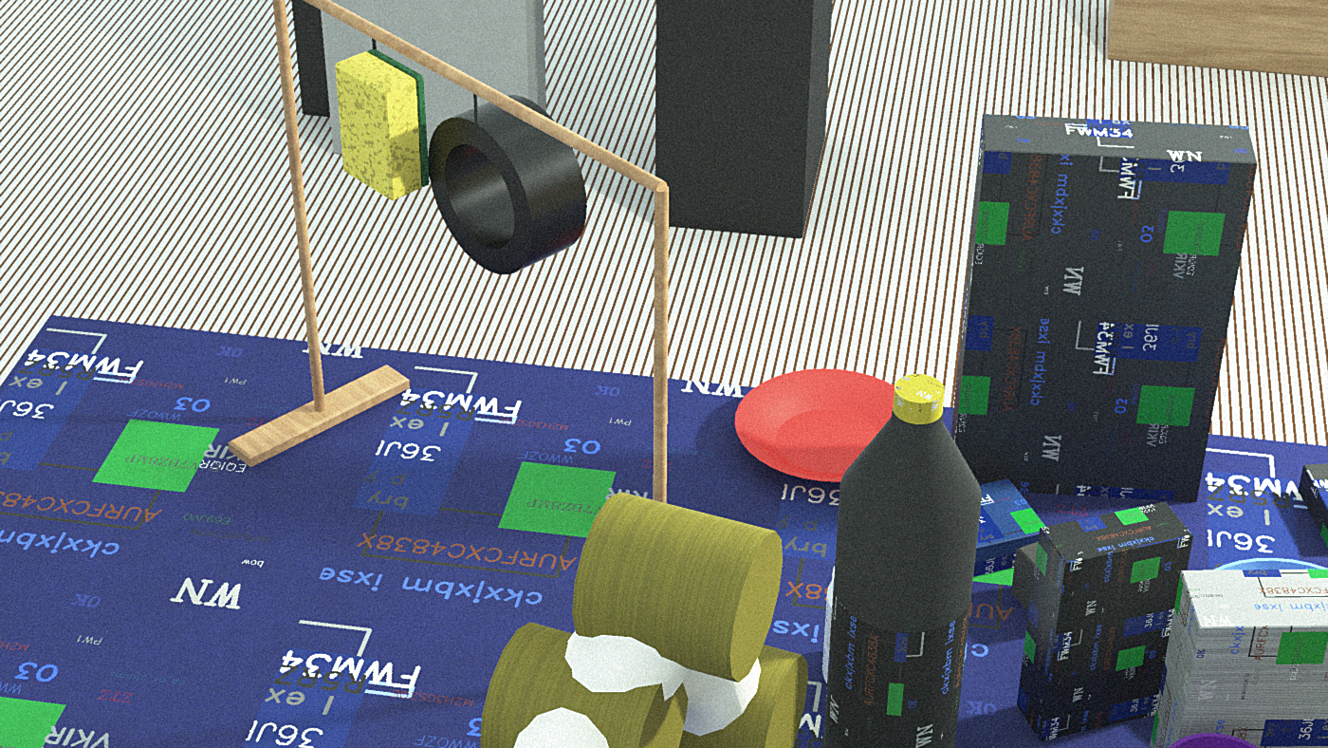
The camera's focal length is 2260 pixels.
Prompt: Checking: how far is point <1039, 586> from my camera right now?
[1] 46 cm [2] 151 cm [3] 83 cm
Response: 2

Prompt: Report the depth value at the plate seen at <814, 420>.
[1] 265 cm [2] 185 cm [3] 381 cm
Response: 2

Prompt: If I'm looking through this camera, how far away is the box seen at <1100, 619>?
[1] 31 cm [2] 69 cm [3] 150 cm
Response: 3

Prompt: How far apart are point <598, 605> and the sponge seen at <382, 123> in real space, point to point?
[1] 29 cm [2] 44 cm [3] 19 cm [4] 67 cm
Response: 2

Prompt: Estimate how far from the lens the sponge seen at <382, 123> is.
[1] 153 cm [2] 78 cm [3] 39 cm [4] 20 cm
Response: 1

